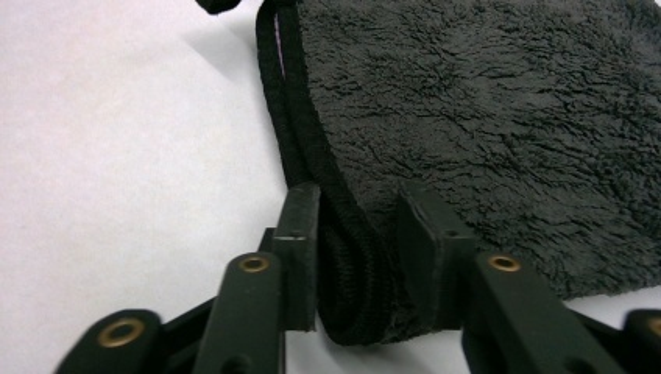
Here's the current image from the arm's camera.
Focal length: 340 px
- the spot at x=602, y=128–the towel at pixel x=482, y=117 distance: 4.5 centimeters
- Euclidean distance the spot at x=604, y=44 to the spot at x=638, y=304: 12.5 centimeters
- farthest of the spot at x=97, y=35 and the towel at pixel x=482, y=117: the spot at x=97, y=35
